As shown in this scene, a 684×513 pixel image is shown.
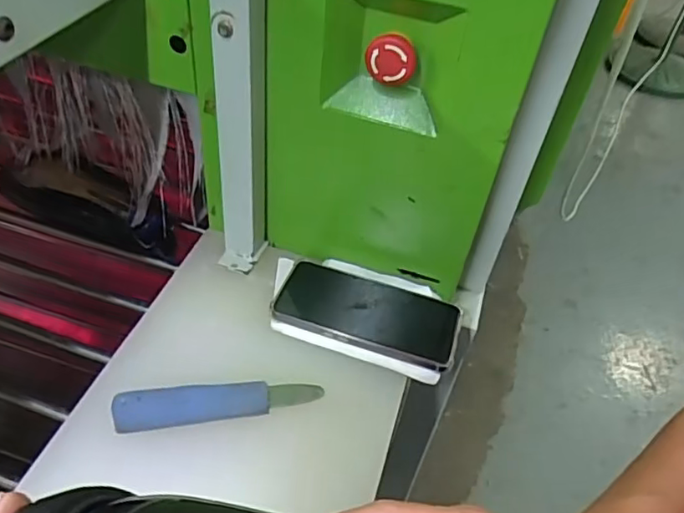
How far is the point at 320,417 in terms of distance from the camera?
467mm

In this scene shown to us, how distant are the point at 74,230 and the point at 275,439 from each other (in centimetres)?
36.7

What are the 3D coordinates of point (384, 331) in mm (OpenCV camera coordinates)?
(45, 79, 620)

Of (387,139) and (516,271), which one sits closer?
(387,139)

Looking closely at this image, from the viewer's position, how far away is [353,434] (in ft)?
1.550

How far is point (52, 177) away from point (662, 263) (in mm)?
1629

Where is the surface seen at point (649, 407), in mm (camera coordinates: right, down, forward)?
(723, 355, 1380)

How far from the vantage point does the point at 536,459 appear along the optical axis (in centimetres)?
125.7

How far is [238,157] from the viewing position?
0.510 metres

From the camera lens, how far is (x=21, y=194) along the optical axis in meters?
0.673

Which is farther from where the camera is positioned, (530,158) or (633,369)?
(633,369)

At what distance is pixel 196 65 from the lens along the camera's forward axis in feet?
1.577

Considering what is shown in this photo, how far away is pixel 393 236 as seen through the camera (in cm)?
55.8

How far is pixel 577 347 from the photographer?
1.485m

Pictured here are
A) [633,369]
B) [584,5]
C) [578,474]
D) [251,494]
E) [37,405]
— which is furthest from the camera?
[633,369]

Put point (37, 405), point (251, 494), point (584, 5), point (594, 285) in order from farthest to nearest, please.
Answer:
point (594, 285), point (37, 405), point (251, 494), point (584, 5)

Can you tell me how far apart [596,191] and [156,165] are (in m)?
1.533

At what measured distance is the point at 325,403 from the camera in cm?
46.9

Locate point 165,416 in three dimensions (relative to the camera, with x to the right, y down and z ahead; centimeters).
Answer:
(-13.2, 12.0, 43.9)

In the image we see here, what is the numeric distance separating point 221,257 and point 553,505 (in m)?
0.944

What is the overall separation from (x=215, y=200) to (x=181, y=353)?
16.7cm

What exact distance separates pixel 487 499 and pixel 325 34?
3.382ft
